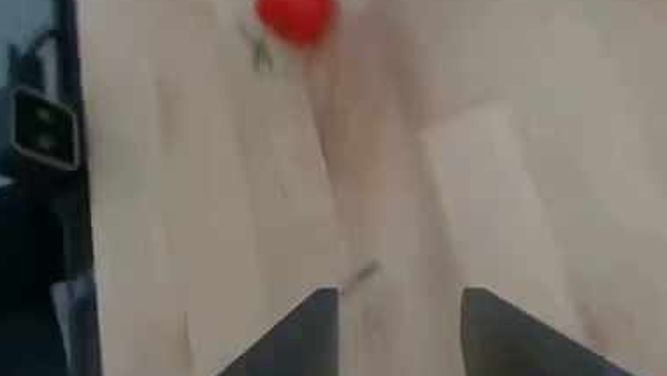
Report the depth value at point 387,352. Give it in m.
I'd say 0.259 m.
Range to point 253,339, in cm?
28.5 cm or so.
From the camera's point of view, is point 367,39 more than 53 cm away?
No.
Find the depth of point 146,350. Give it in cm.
It's about 30.7 cm away.
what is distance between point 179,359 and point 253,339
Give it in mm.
Close to 45 mm.
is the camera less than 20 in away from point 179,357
Yes.
